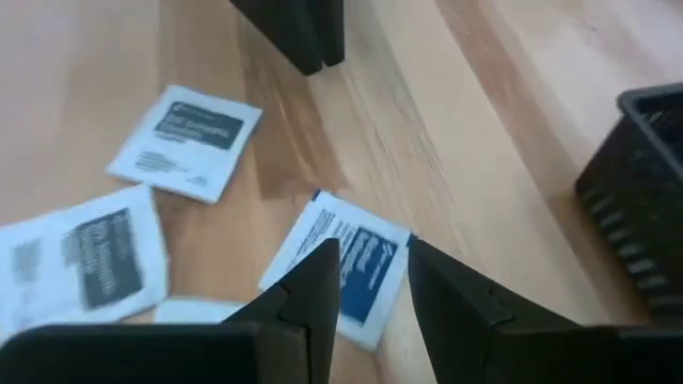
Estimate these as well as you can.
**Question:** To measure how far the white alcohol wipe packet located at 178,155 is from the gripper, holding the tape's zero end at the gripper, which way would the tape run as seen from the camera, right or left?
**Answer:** left

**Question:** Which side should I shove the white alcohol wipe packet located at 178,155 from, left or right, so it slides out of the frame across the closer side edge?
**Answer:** right

